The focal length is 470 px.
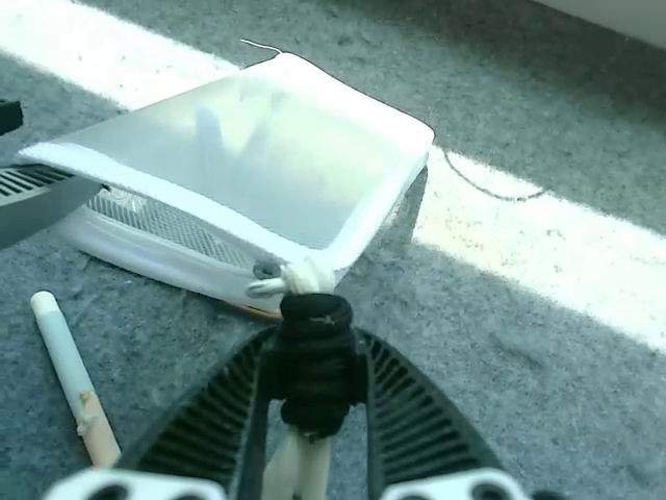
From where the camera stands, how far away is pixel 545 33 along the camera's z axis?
15.80 inches

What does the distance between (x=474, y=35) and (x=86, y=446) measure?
1.277 feet

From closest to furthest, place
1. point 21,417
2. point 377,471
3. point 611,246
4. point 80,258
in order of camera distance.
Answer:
point 377,471 < point 21,417 < point 80,258 < point 611,246

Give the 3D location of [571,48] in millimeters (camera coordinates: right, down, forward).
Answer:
(190, -170, 396)

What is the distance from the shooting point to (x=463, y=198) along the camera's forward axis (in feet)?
1.021

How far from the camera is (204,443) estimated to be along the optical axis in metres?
0.085

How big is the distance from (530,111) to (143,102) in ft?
0.913

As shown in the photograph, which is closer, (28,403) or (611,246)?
(28,403)

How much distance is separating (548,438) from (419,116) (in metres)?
0.223

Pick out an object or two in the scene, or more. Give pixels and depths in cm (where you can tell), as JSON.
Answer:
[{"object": "black pull cord", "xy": [312, 359]}, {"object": "pouch", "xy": [250, 156]}, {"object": "white pen", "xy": [68, 375], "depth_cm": 22.7}]

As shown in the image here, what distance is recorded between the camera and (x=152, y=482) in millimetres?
72

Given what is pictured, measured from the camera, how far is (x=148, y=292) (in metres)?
0.257

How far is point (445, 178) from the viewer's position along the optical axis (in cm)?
31.7

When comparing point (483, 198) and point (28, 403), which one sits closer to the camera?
point (28, 403)

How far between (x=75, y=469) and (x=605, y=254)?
12.58 inches

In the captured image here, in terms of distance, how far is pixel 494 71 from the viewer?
37.2 centimetres

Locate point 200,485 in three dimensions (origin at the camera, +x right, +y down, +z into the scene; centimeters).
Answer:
(-2.3, 3.7, 7.4)

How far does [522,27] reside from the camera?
40.1 cm
